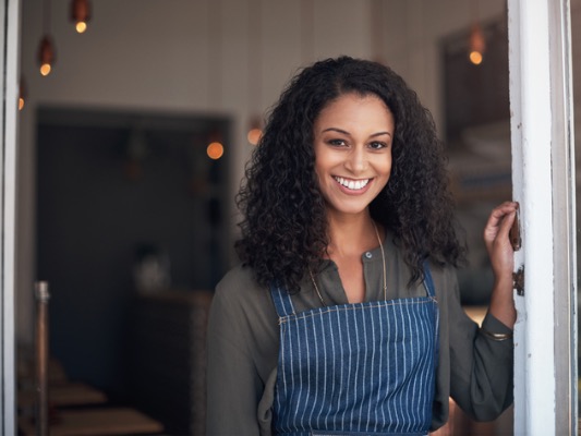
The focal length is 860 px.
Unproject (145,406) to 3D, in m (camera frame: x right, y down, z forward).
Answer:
(-1.01, 1.30, 5.96)

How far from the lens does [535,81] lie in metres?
1.81

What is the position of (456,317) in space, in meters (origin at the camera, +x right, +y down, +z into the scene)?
(0.39, 0.23, 2.01)

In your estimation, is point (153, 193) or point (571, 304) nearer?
point (571, 304)

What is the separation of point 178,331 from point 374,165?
3715 millimetres

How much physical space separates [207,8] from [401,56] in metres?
1.57

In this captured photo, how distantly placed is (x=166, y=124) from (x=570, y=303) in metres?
5.42

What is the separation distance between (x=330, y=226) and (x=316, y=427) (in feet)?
1.49

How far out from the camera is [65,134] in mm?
6643

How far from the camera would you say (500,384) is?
1940 millimetres

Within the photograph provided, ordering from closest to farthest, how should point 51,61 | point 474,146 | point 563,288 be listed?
point 563,288 → point 51,61 → point 474,146

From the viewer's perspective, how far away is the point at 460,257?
6.89 feet

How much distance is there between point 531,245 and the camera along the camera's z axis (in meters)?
1.81

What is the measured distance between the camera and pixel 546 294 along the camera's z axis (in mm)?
1810

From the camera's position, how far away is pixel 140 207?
6.86m

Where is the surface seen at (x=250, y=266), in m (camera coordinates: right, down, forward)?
(-0.09, 0.11, 1.95)

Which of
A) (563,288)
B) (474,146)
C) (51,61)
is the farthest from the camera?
(474,146)

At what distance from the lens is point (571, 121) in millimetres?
1843

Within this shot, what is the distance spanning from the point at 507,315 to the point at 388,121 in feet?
1.65

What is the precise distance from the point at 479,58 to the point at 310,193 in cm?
287

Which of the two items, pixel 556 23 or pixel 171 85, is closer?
pixel 556 23

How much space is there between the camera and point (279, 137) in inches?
77.1

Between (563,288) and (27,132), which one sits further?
(27,132)
